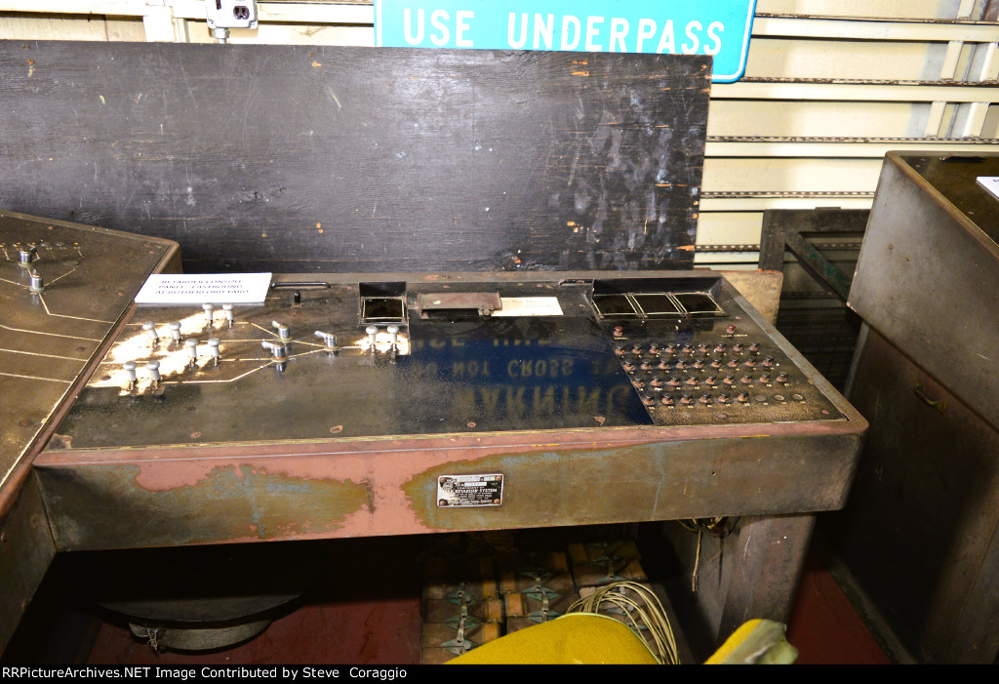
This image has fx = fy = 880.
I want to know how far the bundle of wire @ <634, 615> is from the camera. about 1.63m
